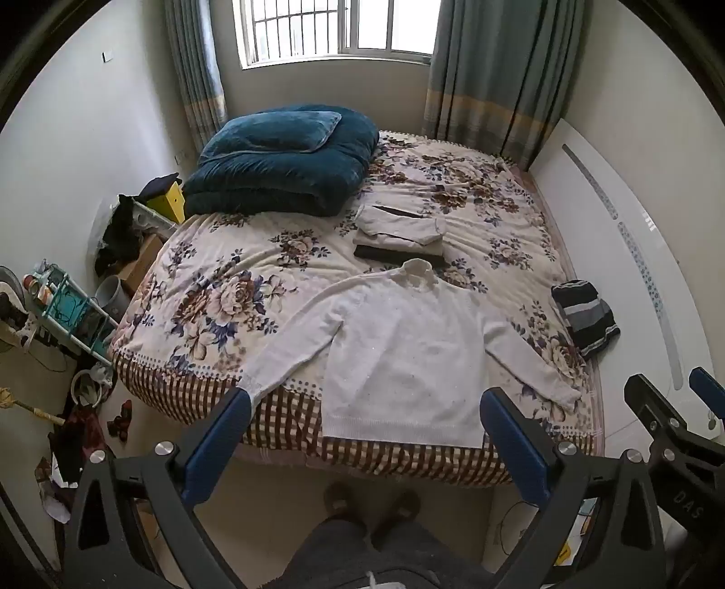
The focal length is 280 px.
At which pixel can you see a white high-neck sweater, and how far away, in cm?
(408, 358), 79.1 cm

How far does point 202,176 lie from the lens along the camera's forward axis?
1097mm

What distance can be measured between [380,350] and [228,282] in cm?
60.2

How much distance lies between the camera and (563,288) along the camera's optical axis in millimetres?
912

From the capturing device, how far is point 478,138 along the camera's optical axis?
63.00 inches

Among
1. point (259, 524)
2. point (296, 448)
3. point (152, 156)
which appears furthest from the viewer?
point (152, 156)

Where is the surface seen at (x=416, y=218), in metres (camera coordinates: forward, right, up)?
(1.032, 0.207, 0.340)

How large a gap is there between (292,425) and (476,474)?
1.774ft

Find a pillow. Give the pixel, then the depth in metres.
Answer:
(272,131), 1.105 metres

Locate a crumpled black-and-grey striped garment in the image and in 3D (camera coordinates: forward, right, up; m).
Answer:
(585, 317), at (0.835, 0.881, -0.050)

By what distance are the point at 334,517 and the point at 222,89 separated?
2.913m

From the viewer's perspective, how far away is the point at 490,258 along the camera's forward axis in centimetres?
104.0

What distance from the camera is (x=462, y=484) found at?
653 millimetres

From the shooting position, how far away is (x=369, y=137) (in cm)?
129.3

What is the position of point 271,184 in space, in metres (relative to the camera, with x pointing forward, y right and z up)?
(1.040, -0.389, 0.512)

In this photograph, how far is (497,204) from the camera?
1220 mm

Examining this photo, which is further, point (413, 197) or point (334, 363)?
point (413, 197)

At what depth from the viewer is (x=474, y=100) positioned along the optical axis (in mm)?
1371

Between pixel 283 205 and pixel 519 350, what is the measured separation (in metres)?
1.102

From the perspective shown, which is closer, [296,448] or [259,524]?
[296,448]

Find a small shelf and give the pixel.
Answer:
[68, 308]
